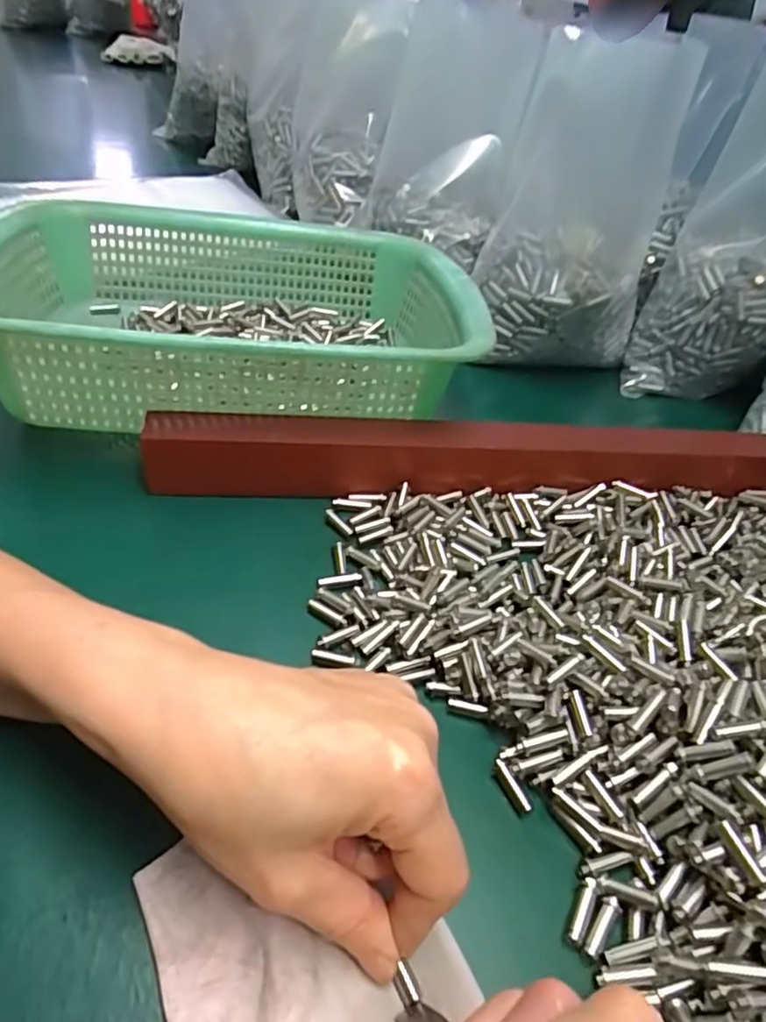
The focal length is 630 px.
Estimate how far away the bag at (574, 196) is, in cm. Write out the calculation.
Edge pixels: (630, 38), (540, 365)
Physical span: about 24.2 cm
Span in pixels = sqrt((630 - 540)^2 + (365 - 38)^2) = 339 px
Distance from the camera = focal length * physical span / span in pixels = 630 * 24.2 / 339 = 45.0 cm
